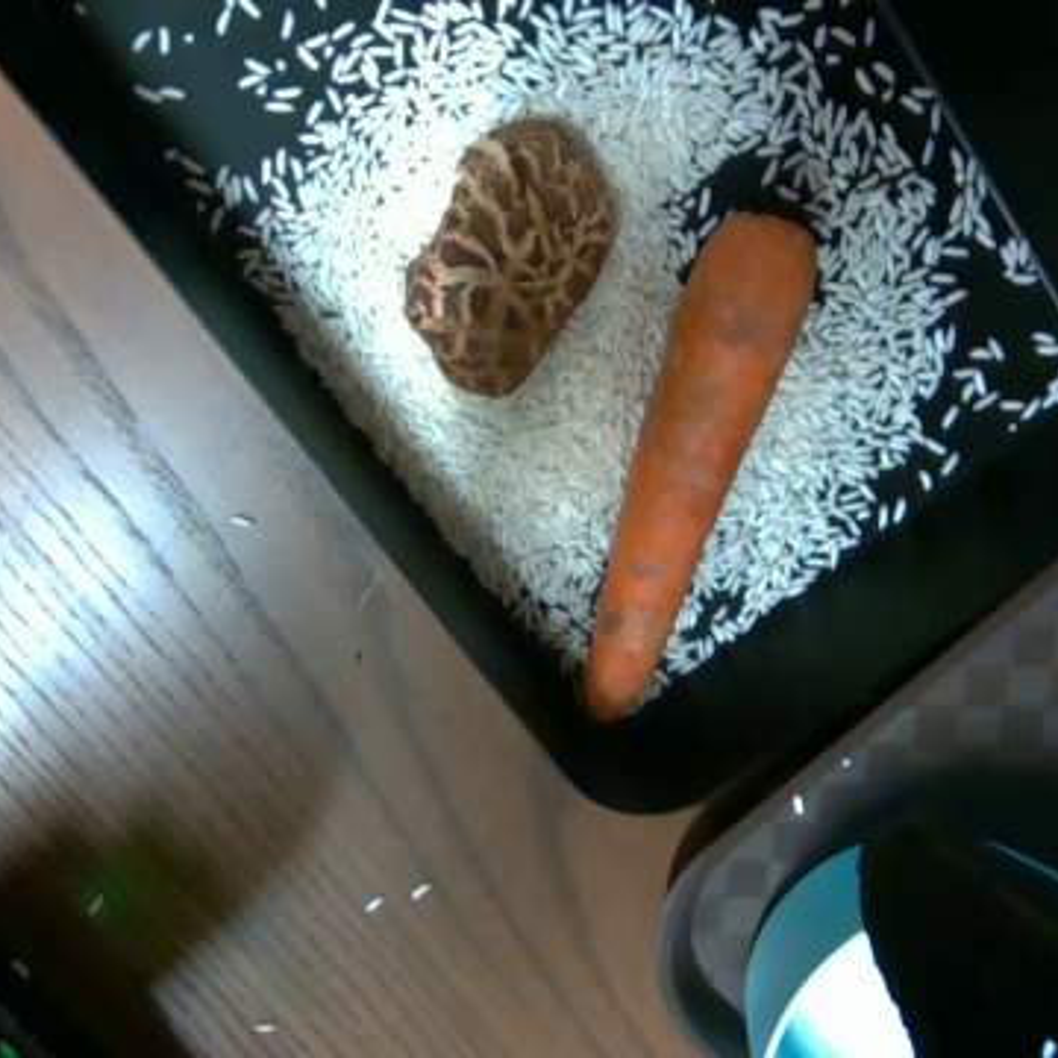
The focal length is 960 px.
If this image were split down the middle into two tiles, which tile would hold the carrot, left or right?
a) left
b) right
b) right
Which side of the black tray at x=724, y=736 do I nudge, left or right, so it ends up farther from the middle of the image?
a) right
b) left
b) left
